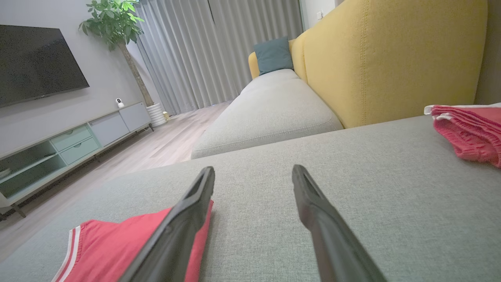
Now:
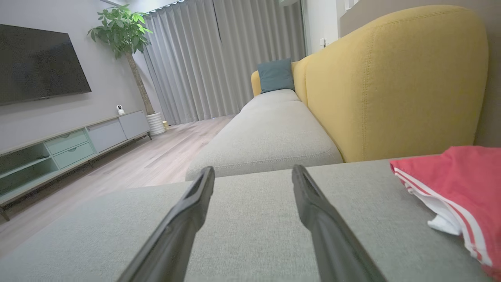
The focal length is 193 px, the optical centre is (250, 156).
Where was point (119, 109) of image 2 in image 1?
[119, 102]
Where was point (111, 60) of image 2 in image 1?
[106, 53]
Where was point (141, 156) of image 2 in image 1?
[145, 147]
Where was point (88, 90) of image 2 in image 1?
[86, 85]
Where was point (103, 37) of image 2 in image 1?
[94, 30]
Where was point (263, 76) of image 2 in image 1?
[261, 57]
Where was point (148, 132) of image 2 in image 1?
[150, 124]
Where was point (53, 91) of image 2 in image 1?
[51, 89]
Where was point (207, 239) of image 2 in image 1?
[216, 201]
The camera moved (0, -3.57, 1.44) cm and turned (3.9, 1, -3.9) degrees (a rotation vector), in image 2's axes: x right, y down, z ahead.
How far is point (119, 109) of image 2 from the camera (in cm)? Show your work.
In image 1: (119, 102)
Lens distortion: small
Without the rotation = (119, 102) rotated by (-3.9, -1, 3.9) degrees = (120, 107)
Shift in y = 107 - 109 = -2 px, too small to triangulate
Depth by eye ≈ 291.8 cm
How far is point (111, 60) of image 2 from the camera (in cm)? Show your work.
In image 1: (106, 53)
Lens distortion: small
Without the rotation = (106, 53) rotated by (-3.9, -1, 3.9) degrees = (113, 59)
Shift in x = 113 - 111 = 2 px, too small to triangulate
Depth by eye ≈ 291.8 cm
